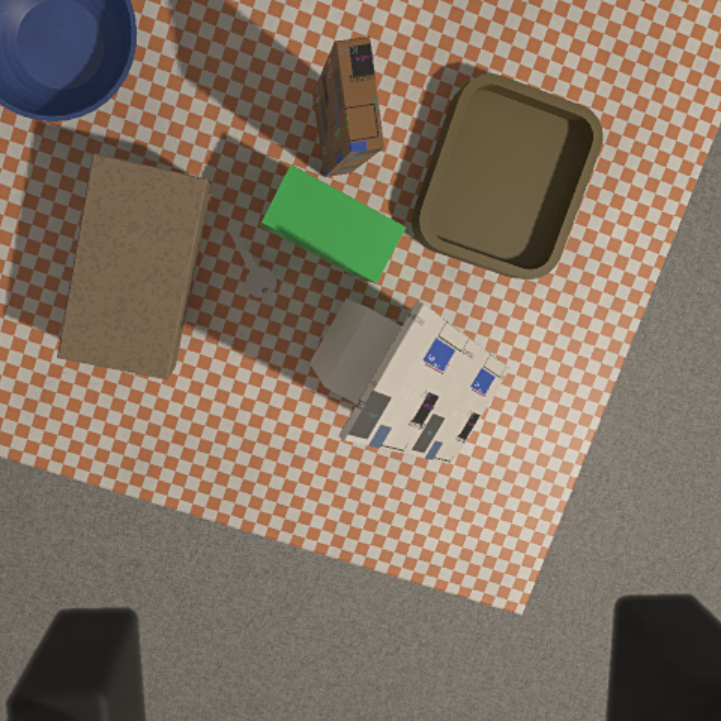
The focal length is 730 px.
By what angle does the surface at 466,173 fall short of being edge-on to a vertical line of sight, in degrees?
90 deg

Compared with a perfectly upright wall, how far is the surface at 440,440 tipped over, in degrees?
39 deg

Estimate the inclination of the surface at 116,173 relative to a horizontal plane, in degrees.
0 deg

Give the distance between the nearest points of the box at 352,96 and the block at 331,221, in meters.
0.010 metres

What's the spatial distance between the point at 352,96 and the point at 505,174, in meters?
0.160 metres

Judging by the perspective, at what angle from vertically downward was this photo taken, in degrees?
12 deg

